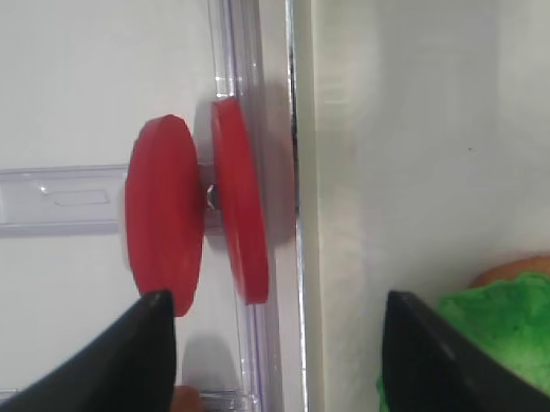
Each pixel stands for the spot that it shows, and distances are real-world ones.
> how far point 172,220 from point 117,51
About 95 millimeters.
> Give the 3D distance separating point 179,82 and point 117,357.
About 176 millimeters.
> What distance is point 172,220 from the camera at?
About 197 millimeters.
> From the camera, how far is point 116,60?
About 241 millimeters.
